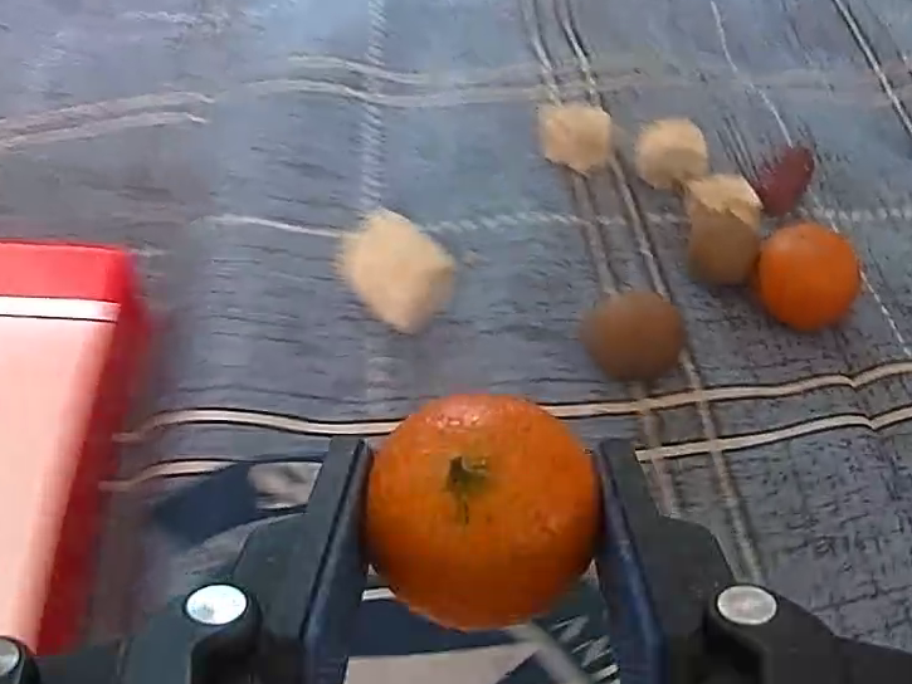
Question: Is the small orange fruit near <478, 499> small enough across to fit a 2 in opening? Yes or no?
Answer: yes

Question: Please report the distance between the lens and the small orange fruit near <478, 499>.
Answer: 9.5 cm

